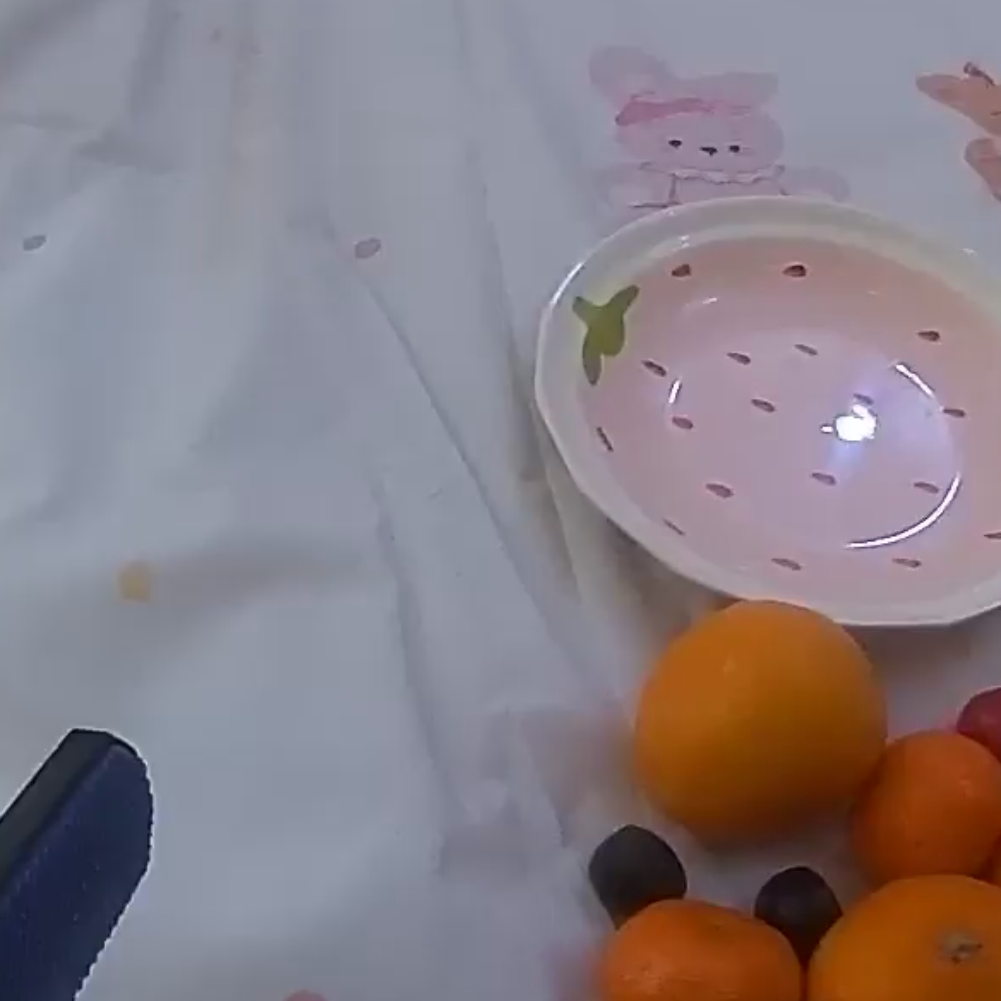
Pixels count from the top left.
Before the grasp: does the big orange located at x=761, y=724 fit within a 15 cm grip aperture? Yes or no? Yes
Please tell me the depth of the big orange located at x=761, y=724 as seen from the camera. In cm, please. Digits only. 23.9
How far is the pink strawberry-patterned oval ceramic dish from me, looking through this camera in cm? Digits only. 37.0
